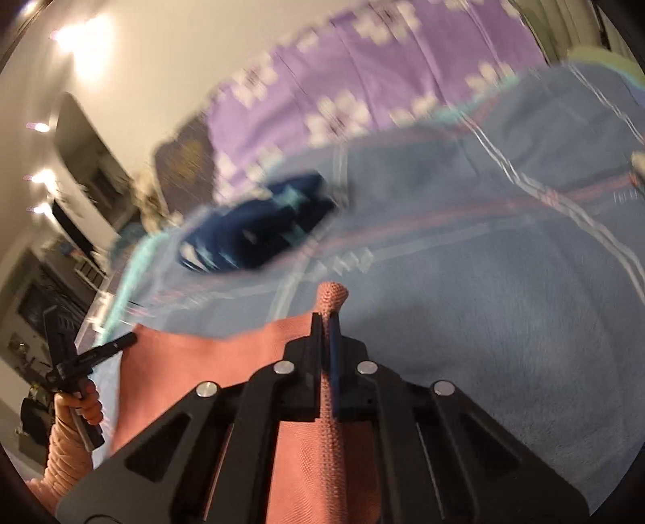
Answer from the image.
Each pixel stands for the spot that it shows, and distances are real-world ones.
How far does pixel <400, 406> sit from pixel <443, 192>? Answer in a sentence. In the real scene, pixel <443, 192> and pixel <400, 406> are separated by 14.7 in, point to point.
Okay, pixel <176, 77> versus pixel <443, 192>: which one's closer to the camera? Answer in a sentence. In the depth comparison of pixel <176, 77> and pixel <443, 192>, the closer one is pixel <443, 192>.
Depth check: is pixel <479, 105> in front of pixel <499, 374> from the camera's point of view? no
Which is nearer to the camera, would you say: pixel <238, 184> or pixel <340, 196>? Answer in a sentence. In this photo, of pixel <238, 184> and pixel <340, 196>, the one closer to the camera is pixel <340, 196>.
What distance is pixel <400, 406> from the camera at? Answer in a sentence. The camera is separated from pixel <400, 406> by 2.4 in.
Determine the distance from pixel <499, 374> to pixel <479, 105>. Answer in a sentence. The straight-line distance between pixel <499, 374> and pixel <479, 105> is 22.8 in.
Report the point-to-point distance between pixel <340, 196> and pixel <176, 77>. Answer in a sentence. Measured point to point, pixel <340, 196> and pixel <176, 77> are 50.6 in apart.
